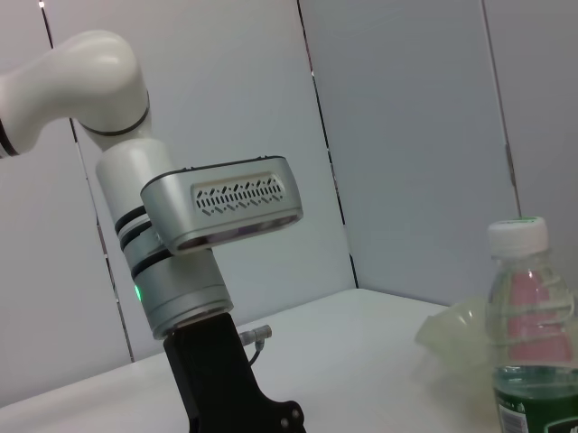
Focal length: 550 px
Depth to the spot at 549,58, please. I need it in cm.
53.8 cm
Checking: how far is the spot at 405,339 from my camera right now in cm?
68.1 cm
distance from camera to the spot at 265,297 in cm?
93.0 cm
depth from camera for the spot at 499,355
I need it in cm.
32.8 cm
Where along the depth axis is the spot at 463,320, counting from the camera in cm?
57.0 cm
